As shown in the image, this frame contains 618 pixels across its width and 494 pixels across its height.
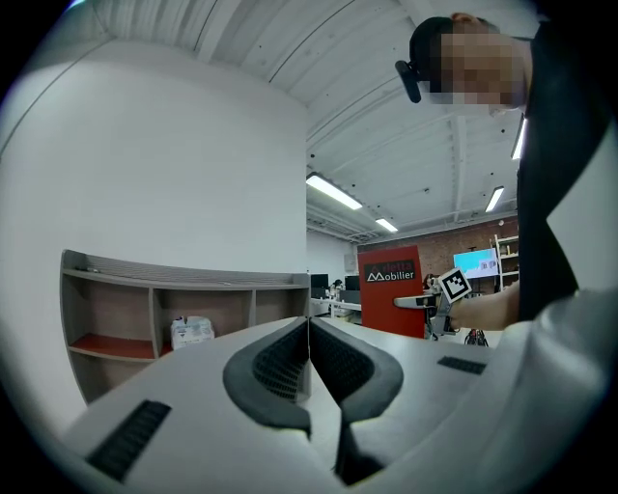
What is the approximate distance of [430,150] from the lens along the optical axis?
1.50 m

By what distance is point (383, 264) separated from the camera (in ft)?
1.22

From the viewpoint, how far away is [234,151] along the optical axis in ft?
2.00

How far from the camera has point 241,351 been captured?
0.06 metres

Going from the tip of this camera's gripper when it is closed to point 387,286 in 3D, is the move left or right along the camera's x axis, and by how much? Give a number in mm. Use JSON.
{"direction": "right", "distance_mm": 205}

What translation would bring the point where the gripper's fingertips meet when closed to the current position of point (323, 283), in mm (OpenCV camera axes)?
(329, 788, 3247)

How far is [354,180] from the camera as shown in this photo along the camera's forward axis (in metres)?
2.42

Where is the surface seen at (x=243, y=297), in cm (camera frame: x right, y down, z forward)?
(-25.4, 19.8, 53.1)

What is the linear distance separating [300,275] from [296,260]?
0.393ft

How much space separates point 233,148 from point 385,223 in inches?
143.04

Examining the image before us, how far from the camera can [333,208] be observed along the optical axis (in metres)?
3.53

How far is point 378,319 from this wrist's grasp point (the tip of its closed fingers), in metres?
0.33

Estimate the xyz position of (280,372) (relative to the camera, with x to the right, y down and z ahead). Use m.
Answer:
(-0.017, 0.078, 0.074)

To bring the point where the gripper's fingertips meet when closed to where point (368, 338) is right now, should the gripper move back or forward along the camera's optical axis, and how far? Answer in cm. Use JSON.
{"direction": "back", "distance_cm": 3.6}

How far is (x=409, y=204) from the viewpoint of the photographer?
300.1cm

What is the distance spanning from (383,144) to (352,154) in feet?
1.47

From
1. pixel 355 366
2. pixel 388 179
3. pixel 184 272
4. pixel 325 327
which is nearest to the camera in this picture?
pixel 355 366

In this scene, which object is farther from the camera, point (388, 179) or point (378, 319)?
point (388, 179)

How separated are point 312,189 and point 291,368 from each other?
288.6 centimetres

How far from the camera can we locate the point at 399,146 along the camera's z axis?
1.55 m

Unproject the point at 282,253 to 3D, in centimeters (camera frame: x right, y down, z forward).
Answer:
(-13.1, 2.9, 72.3)

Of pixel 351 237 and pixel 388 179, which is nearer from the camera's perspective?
pixel 388 179

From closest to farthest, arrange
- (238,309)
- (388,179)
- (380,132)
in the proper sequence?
(238,309) → (380,132) → (388,179)

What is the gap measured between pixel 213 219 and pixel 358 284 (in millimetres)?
2673

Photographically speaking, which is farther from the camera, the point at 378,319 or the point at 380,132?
the point at 380,132

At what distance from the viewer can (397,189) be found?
8.377 ft

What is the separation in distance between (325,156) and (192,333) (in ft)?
7.44
